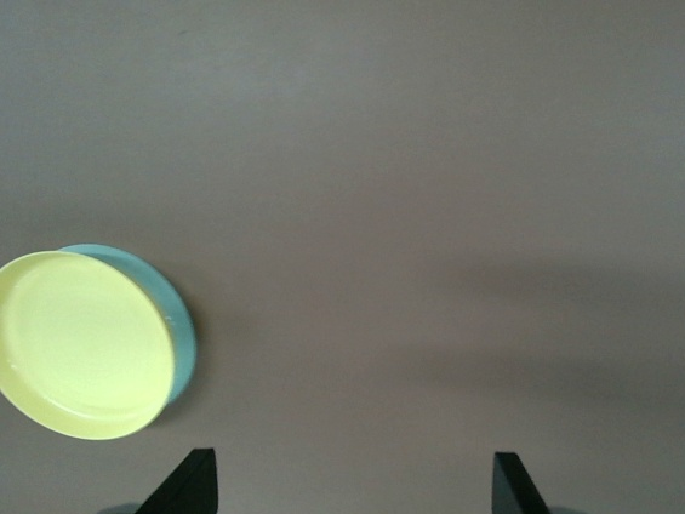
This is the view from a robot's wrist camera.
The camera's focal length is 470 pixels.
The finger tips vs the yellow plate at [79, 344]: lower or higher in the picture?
lower
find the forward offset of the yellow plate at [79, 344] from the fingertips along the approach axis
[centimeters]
28.8
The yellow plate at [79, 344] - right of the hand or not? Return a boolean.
false
